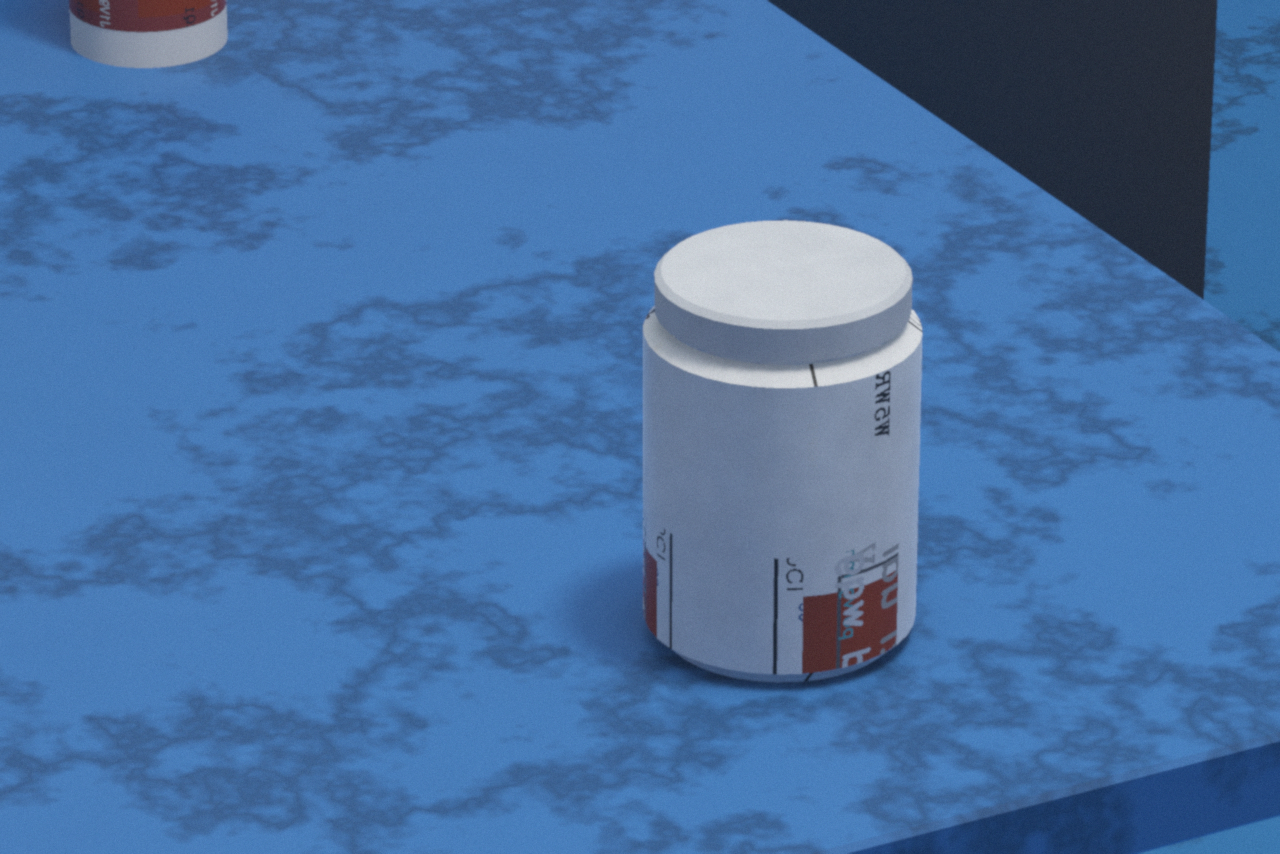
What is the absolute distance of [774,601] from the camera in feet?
5.808

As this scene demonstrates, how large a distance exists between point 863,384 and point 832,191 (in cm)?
39.9

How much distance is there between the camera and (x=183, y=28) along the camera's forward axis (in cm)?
224.6

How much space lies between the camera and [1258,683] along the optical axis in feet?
5.869

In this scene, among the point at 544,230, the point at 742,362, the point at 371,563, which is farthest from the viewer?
the point at 544,230

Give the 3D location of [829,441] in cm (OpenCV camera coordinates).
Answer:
(5.8, 0.4, 174.9)

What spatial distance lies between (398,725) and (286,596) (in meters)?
0.095

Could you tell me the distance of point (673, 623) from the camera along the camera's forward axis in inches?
70.55

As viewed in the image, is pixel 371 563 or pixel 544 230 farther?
pixel 544 230

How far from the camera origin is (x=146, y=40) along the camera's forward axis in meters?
2.244

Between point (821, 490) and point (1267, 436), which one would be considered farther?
point (1267, 436)

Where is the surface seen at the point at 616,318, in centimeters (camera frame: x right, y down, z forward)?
(-0.8, -3.8, 203.6)

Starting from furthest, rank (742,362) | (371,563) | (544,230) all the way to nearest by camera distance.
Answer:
(544,230)
(371,563)
(742,362)

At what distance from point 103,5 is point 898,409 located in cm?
58.2

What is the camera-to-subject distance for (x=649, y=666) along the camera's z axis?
5.902 ft

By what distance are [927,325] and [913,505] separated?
0.249 meters

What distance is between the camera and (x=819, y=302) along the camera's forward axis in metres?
1.747

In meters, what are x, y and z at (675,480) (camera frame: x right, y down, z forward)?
(0.011, 0.016, 1.770)

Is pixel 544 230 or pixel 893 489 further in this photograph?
pixel 544 230

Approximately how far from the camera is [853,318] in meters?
1.740

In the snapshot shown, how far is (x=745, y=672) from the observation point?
178.3 centimetres

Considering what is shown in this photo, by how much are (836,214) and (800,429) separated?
1.257ft

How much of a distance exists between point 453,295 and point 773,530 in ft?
1.058
